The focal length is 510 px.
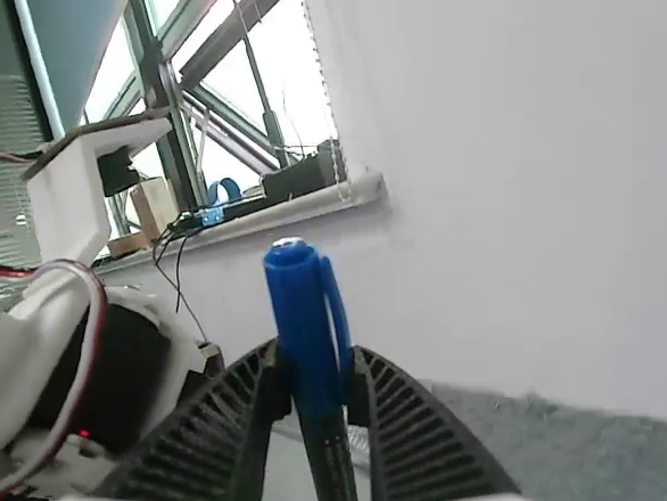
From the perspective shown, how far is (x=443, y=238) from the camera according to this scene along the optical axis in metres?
0.532

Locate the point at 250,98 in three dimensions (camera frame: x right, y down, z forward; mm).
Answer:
(-158, -291, 992)

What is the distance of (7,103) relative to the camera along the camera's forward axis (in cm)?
190.3

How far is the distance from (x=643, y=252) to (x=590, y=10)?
18.5cm

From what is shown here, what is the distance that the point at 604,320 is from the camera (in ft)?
1.365

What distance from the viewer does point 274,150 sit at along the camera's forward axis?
37.81 inches

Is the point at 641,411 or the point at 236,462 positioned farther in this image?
the point at 641,411

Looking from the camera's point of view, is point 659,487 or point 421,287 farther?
point 421,287

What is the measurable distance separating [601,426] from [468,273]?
7.01 inches

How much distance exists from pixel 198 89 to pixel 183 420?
1167 mm

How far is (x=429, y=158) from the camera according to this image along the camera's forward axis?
52.4 cm

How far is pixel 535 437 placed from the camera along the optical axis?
45.2 cm

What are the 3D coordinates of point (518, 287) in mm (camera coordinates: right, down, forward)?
(173, 35, 474)

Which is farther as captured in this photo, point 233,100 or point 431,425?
point 233,100

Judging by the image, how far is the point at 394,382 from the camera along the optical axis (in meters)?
0.109

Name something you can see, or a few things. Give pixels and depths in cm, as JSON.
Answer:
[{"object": "blue-capped pen", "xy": [306, 331], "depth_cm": 11.9}]

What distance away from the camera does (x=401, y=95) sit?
0.537 metres

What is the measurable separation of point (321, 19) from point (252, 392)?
0.592 meters
